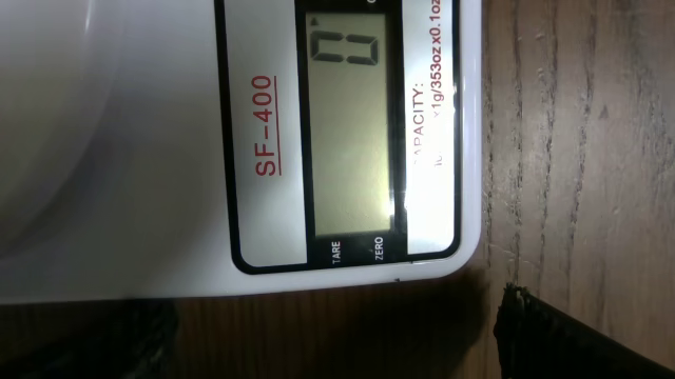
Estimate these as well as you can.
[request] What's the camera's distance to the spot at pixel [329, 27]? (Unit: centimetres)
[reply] Roughly 7.8 cm.
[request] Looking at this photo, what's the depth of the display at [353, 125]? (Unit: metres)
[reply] Maybe 0.081 m.
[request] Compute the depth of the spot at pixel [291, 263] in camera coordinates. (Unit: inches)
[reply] Somewhere near 3.2 in.
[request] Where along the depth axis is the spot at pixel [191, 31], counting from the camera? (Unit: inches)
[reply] Looks like 2.9 in.
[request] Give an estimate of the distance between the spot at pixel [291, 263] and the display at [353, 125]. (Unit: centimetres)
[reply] approx 3.6 cm
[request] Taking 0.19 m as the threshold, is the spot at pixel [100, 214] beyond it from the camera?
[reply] Nope
